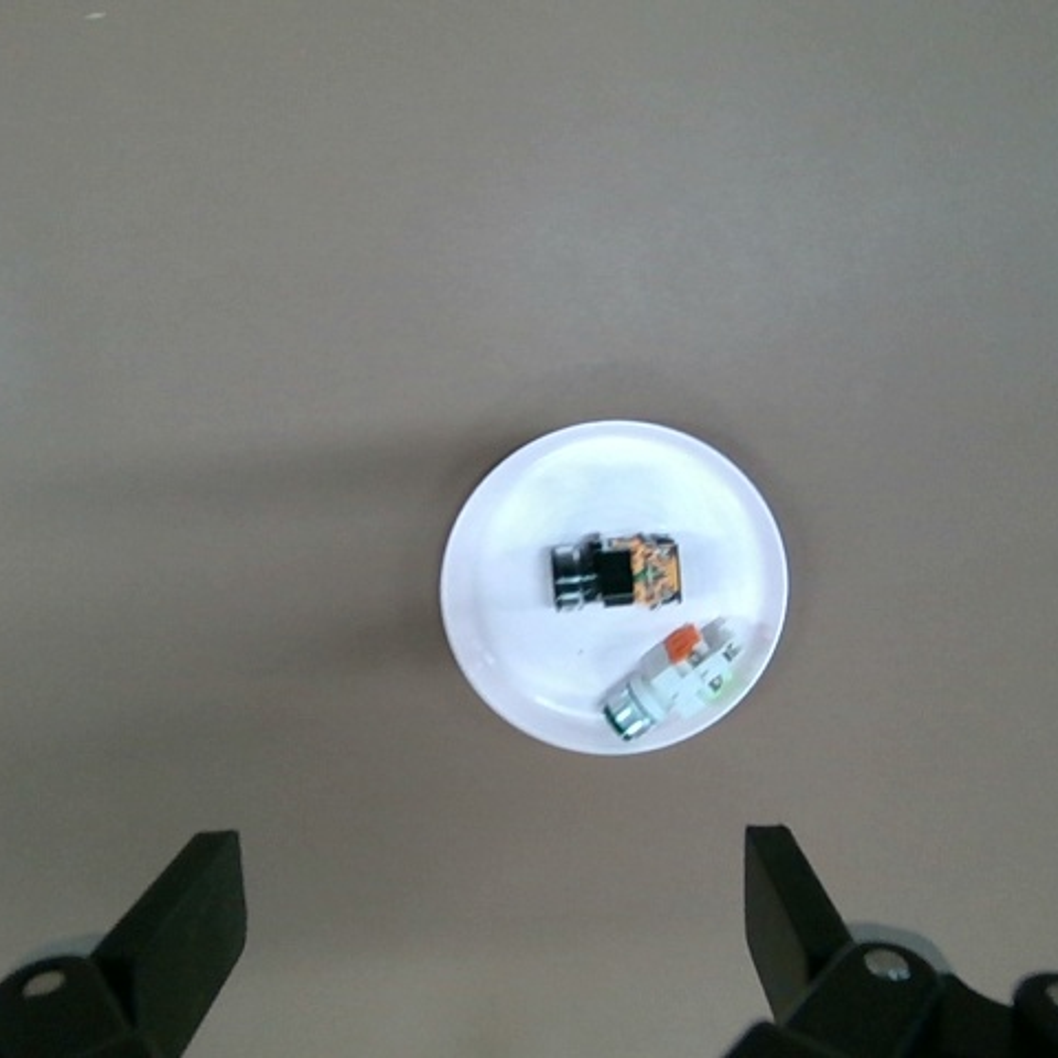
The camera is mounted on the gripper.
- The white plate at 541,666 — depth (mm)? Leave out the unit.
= 481
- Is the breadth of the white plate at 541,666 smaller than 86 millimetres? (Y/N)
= N.
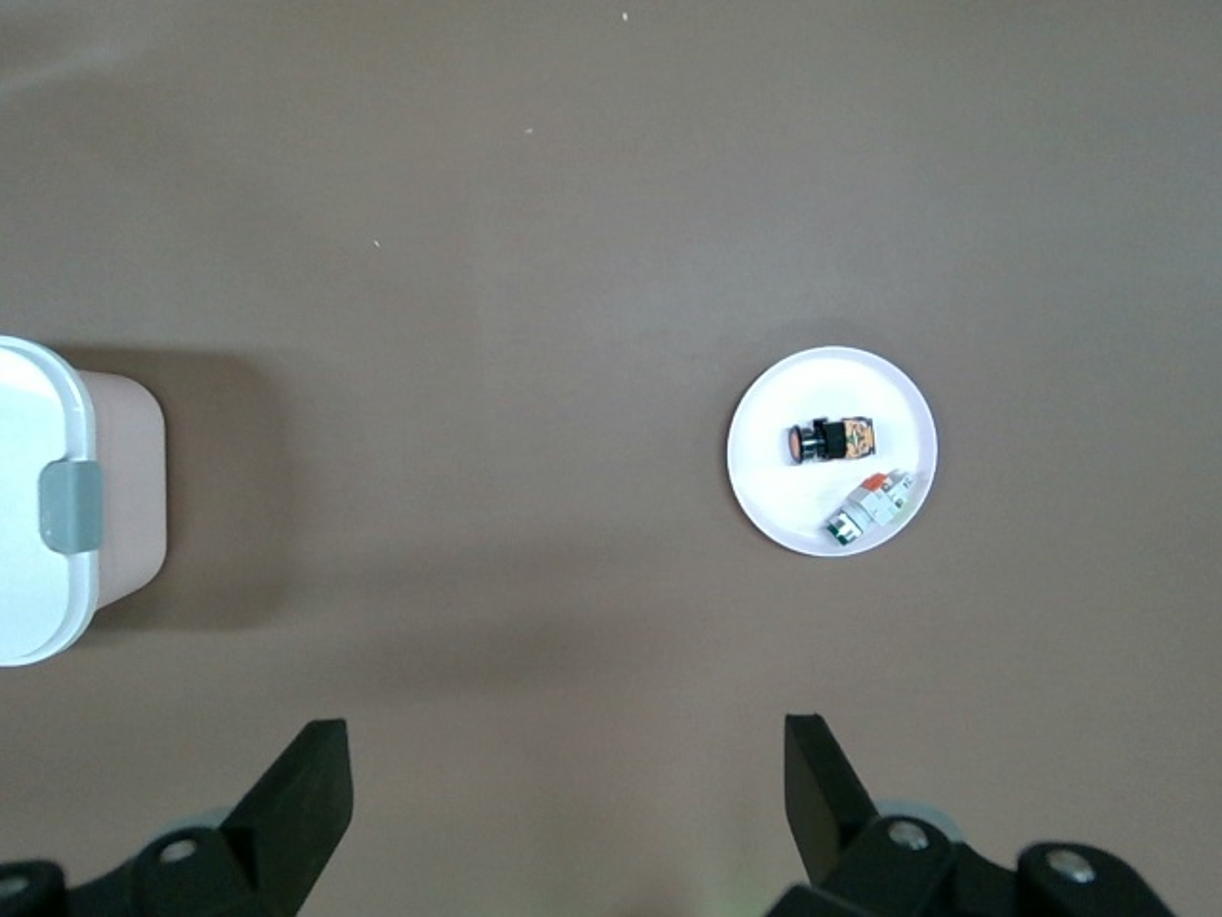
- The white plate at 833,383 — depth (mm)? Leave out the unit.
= 658
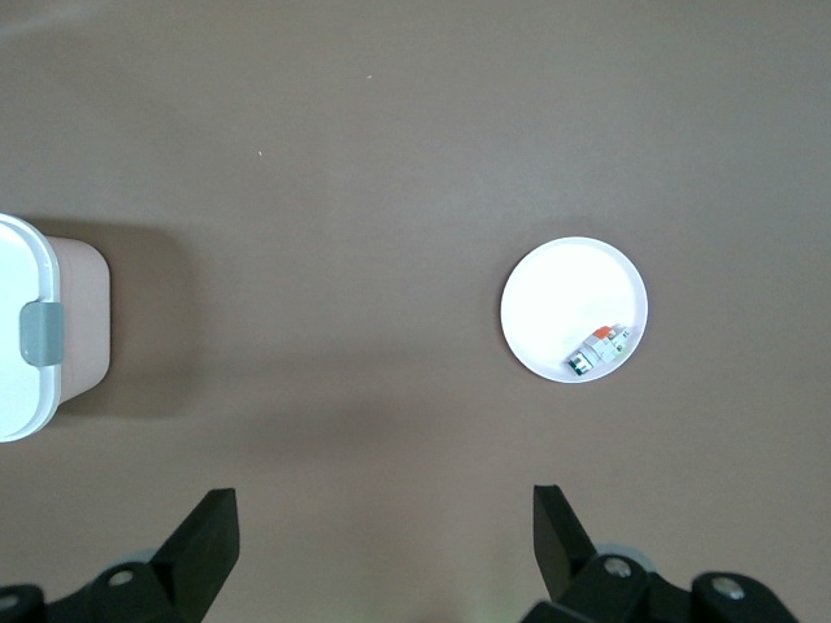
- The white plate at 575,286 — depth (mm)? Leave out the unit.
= 642
